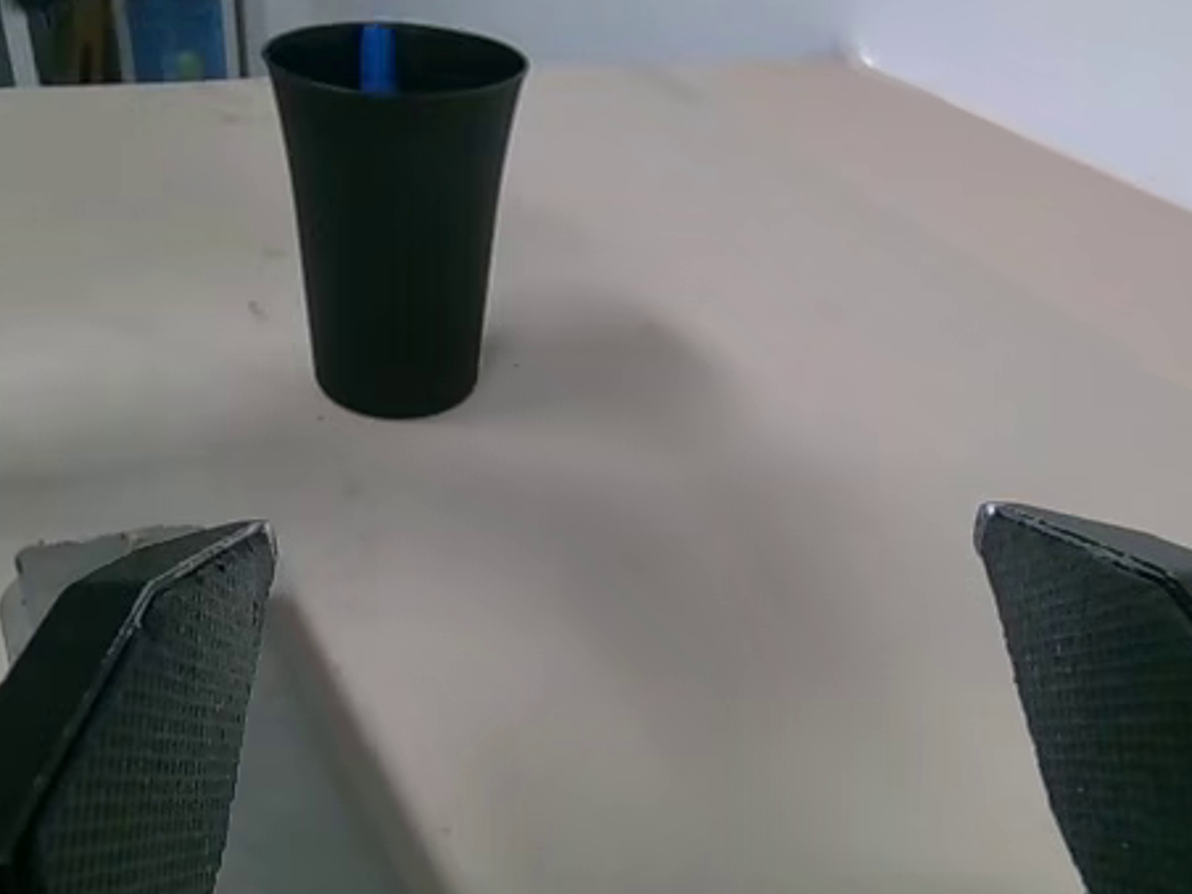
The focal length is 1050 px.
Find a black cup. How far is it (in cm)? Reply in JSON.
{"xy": [396, 214], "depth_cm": 31.5}
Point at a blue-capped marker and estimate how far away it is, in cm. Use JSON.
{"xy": [381, 54], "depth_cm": 34.6}
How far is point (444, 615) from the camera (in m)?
0.286
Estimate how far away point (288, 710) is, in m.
0.253
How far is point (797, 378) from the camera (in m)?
0.404
